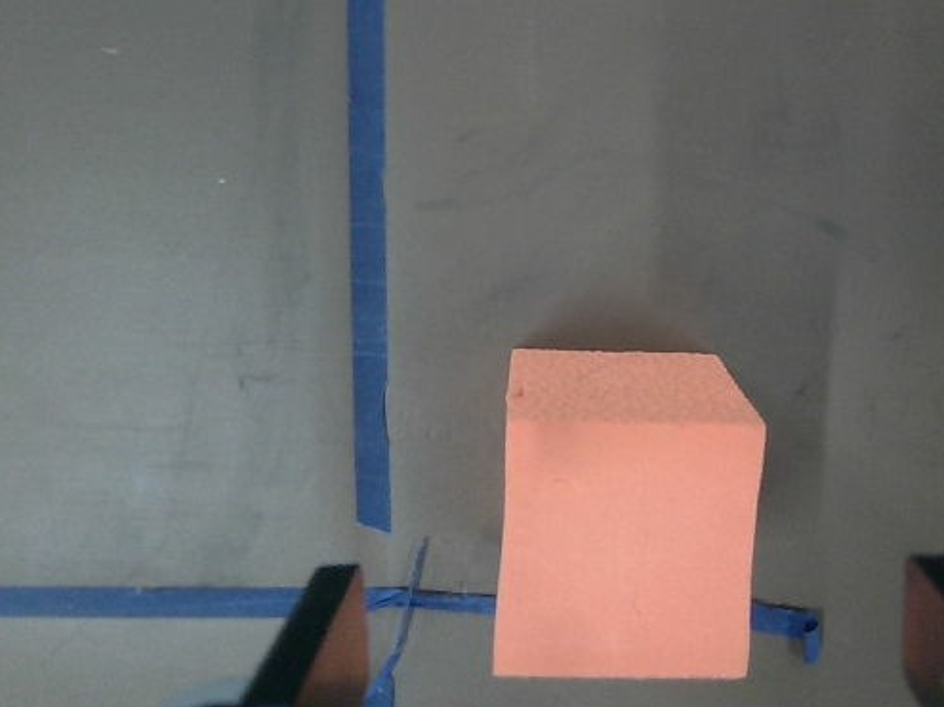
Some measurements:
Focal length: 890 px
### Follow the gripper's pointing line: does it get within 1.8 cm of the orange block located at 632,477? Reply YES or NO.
YES

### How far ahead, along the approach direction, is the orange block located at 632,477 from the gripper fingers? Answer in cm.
It's 4 cm.

